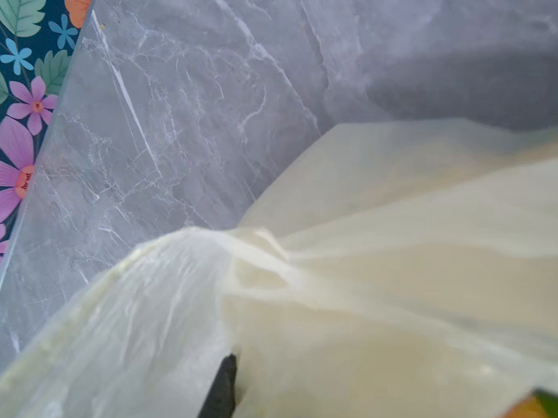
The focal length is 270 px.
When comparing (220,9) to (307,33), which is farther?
(220,9)

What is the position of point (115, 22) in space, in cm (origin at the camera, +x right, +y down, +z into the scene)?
(-17.5, -18.6, 27.8)

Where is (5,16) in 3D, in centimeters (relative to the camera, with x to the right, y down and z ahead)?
(-29.8, -19.7, 27.4)

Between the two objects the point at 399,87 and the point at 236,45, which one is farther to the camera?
the point at 236,45

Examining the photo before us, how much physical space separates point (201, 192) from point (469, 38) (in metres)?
0.232

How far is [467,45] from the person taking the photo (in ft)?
0.700

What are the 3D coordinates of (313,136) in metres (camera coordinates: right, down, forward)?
(0.026, -0.054, 0.221)

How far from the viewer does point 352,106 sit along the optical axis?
0.220 metres

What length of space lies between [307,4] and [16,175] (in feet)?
1.249

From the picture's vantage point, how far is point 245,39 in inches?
9.71

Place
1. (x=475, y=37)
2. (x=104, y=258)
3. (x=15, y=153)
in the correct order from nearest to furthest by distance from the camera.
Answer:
(x=475, y=37) → (x=104, y=258) → (x=15, y=153)

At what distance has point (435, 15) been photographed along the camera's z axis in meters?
0.221

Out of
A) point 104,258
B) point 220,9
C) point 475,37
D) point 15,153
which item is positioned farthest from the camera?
point 15,153

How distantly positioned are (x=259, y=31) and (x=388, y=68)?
0.116 meters

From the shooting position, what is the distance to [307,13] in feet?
0.787

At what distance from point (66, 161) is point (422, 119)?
327mm

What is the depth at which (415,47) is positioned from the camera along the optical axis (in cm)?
21.9

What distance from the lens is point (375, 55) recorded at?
0.224 m

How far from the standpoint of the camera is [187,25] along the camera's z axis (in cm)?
26.1

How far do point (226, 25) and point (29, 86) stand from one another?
261 millimetres

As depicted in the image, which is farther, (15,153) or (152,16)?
(15,153)

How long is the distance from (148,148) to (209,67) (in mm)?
91

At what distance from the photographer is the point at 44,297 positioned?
0.785ft
